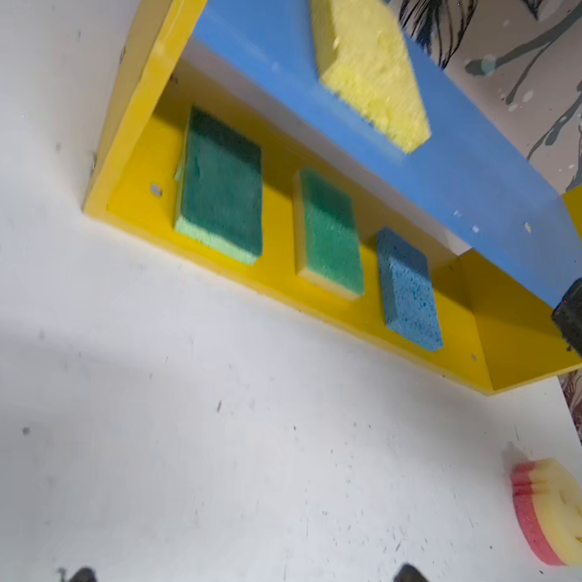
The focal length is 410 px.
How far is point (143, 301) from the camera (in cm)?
27.7
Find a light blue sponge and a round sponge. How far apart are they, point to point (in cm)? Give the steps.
Light blue sponge: at (410, 291), depth ~ 44.0 cm
Round sponge: at (556, 515), depth ~ 43.7 cm
Difference in the image plane ~ 27.3 cm
Depth difference = 44.0 - 43.7 = 0.3 cm
Distance = sqrt(difference in the image plane**2 + depth difference**2) = sqrt(27.3**2 + 0.3**2) = 27.3 cm
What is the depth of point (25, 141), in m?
0.27
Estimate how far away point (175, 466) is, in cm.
24.9
